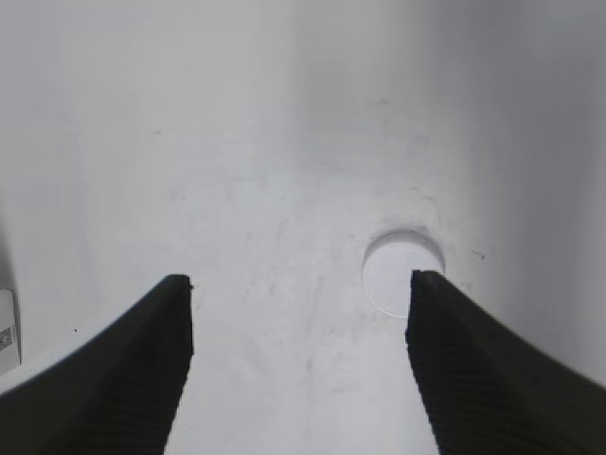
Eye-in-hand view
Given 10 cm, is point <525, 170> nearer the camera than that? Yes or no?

no

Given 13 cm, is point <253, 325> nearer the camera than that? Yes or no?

no

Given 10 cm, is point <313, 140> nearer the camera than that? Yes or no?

no

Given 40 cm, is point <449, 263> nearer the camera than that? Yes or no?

yes

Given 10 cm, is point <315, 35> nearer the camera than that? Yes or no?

no

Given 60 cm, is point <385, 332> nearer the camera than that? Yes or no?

yes

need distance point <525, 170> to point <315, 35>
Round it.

11 cm

